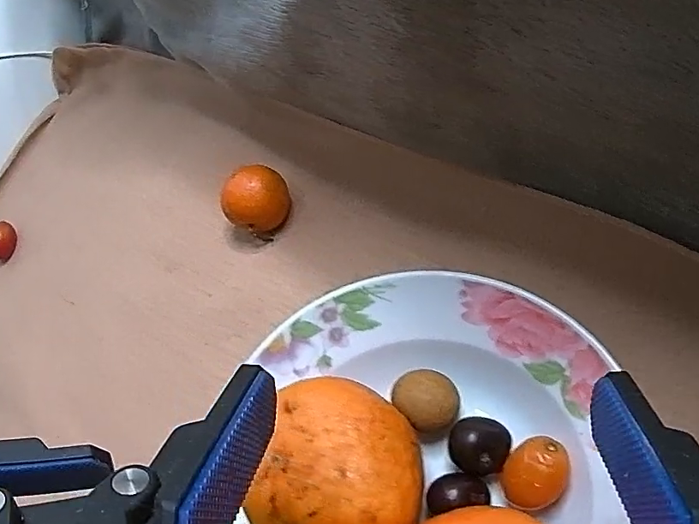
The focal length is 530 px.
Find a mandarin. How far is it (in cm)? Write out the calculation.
Location: (255, 198)
Endpoints: (241, 230), (272, 168)
Apparent size = sqrt((272 - 241)^2 + (230 - 168)^2) = 69 px
True size: about 3.6 cm
Depth = focal length * true size / apparent size = 530 * 3.6 / 69 = 27.7 cm
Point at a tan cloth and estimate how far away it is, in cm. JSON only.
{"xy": [127, 298], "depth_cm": 28.8}
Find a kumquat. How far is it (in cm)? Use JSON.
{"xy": [535, 474], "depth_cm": 16.6}
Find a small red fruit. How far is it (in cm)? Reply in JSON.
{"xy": [0, 241], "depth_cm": 33.9}
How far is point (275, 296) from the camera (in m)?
0.256
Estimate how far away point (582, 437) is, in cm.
17.4
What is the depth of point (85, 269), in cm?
31.2
